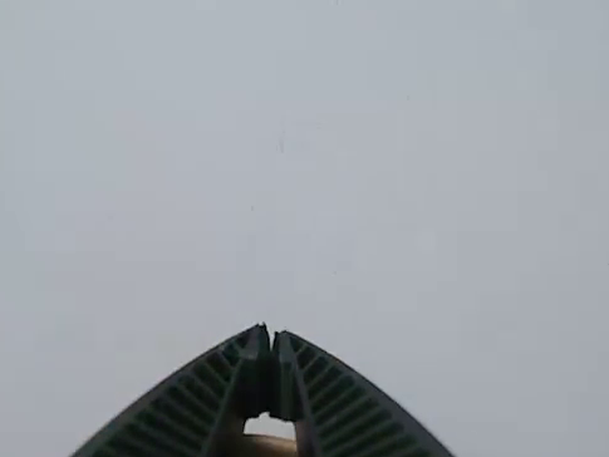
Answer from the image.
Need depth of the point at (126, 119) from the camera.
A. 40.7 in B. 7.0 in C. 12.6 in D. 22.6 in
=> C
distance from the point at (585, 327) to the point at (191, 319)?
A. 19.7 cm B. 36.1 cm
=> A
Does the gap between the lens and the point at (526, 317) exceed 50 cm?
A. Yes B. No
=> B
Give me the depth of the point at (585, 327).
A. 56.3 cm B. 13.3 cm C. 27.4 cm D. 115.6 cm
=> C
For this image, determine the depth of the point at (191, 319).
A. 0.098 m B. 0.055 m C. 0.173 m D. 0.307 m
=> D
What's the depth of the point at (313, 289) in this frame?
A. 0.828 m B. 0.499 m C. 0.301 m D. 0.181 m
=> C
